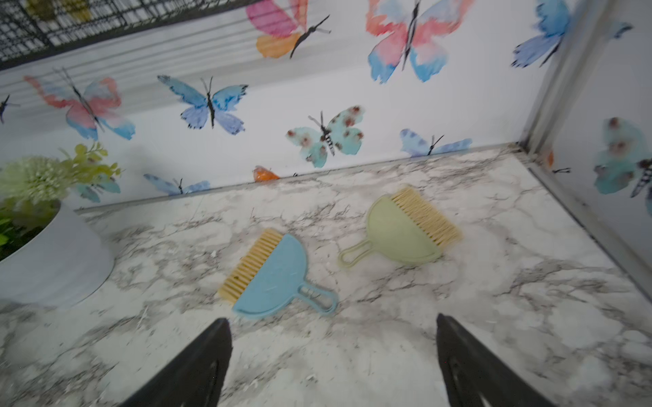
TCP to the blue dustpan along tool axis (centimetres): 16
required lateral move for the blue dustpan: left
